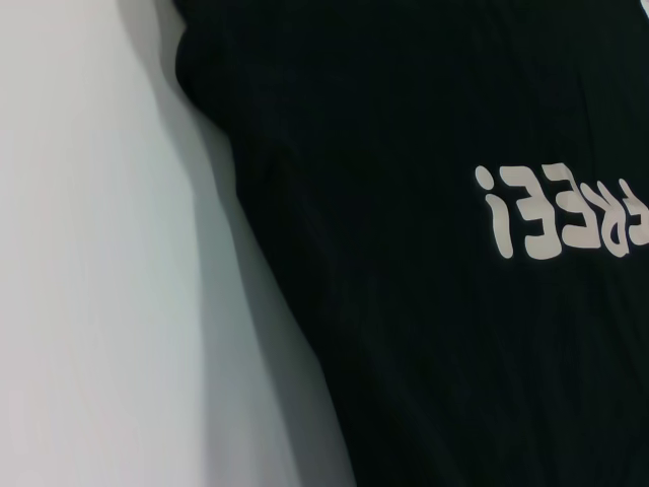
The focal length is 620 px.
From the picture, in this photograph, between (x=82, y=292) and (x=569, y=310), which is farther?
(x=569, y=310)

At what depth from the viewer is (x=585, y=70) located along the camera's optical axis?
44.4 cm

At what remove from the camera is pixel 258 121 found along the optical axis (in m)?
0.229

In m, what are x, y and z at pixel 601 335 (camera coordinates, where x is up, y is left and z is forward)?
(-0.048, -0.154, 0.339)

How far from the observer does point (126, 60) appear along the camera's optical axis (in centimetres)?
22.1

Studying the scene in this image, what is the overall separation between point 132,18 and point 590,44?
0.367 metres

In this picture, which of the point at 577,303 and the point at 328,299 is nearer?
the point at 328,299

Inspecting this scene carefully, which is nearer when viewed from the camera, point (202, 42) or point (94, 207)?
point (94, 207)

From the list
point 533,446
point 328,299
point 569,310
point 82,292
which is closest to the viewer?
point 82,292

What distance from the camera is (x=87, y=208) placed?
7.61 inches

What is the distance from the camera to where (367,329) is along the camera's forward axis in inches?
9.03

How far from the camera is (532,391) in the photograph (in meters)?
0.285

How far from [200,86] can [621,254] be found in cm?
28.4

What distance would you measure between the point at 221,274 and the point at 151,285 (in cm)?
2.6

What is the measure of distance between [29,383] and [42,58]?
0.105 m

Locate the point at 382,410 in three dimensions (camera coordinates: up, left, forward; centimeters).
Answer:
(-5.7, -2.3, 21.8)

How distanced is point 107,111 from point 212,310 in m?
0.076

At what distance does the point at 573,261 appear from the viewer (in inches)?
13.72

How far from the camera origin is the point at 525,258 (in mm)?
321

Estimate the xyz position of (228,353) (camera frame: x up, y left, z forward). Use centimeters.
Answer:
(-3.5, 2.9, 20.4)

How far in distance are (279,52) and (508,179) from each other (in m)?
0.150

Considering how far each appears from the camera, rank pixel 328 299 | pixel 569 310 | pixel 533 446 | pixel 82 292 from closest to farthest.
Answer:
pixel 82 292, pixel 328 299, pixel 533 446, pixel 569 310

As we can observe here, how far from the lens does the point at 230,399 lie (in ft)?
0.652
